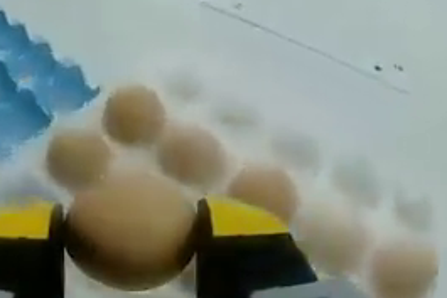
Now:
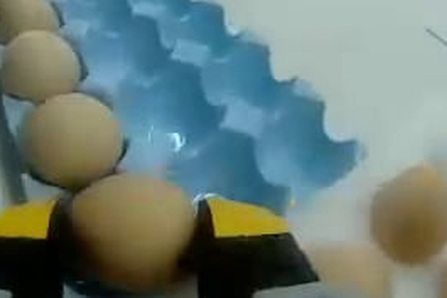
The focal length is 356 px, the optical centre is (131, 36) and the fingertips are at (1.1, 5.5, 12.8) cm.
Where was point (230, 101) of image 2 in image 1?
[57, 110]
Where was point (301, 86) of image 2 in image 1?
[101, 89]
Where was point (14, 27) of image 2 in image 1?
out of view
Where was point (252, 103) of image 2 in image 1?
[73, 108]
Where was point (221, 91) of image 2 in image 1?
[51, 105]
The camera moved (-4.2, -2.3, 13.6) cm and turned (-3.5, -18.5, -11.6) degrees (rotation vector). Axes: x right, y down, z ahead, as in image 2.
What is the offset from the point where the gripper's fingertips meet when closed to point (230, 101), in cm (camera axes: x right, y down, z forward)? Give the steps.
Same point in image 1: (57, 110)
Lens distortion: too large to triangulate
Depth ≈ 17.4 cm
Right of the camera ≈ 5.0 cm
Down from the camera ≈ 3.3 cm
Offset = (right, down, depth) - fingertips = (5.0, 3.3, 17.4) - (1.1, 5.5, 12.8) = (3.9, -2.2, 4.6) cm
Would closing now pinch that exact spot? no
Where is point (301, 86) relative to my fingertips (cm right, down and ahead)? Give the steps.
Same point in image 1: (101, 89)
Lens distortion: too large to triangulate
Depth ≈ 17.0 cm
Right of the camera ≈ 8.9 cm
Down from the camera ≈ 2.6 cm
Offset = (right, down, depth) - fingertips = (8.9, 2.6, 17.0) - (1.1, 5.5, 12.8) = (7.8, -2.9, 4.2) cm
Would closing now pinch that exact spot? no
